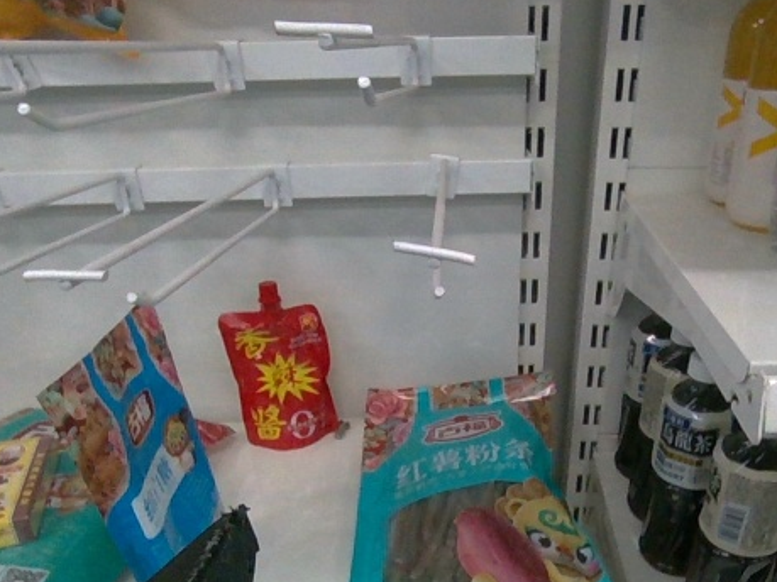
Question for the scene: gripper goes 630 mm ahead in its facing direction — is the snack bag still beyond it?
no

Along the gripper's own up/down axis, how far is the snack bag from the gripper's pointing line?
down 290 mm

